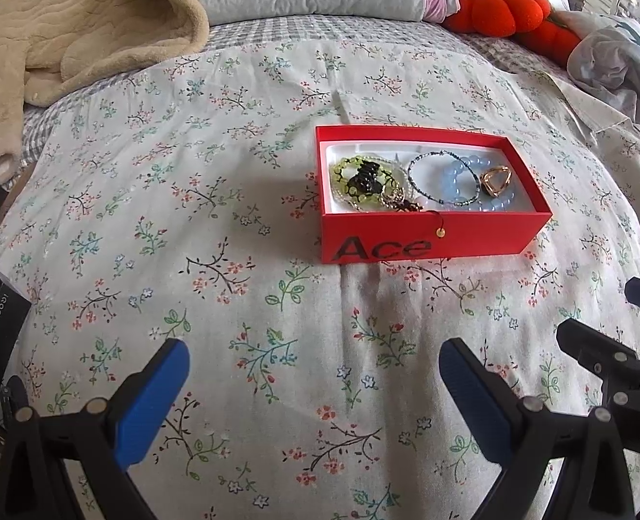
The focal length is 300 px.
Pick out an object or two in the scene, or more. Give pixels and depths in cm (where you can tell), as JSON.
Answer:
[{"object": "red open box", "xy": [427, 243], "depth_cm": 20.1}, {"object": "beige fleece garment", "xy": [58, 34]}, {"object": "dark clip", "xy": [359, 179], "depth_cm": 19.9}, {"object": "thin dark beaded bracelet", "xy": [441, 177]}]

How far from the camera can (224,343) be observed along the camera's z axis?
7.58 inches

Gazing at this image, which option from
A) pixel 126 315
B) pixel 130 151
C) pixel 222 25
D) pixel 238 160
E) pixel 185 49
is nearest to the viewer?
pixel 126 315

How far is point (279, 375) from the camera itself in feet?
0.595

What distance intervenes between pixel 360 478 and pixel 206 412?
0.346 ft

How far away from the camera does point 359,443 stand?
15.8 cm

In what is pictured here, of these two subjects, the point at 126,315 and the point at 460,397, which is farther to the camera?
the point at 126,315

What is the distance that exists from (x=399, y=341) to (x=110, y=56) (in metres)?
0.710

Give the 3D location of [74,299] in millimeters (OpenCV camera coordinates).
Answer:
(-218, 36, 198)

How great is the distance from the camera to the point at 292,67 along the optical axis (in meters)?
0.363

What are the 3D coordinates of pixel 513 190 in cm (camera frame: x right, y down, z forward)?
(16.0, -5.7, 20.4)

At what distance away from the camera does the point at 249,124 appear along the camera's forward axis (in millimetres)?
337

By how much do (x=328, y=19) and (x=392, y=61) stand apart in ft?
1.020

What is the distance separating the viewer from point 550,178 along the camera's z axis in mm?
271

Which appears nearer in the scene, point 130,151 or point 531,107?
point 130,151

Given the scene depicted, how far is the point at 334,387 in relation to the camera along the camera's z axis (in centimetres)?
17.9

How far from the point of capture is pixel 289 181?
0.866ft

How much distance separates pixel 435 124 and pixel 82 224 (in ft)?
1.372
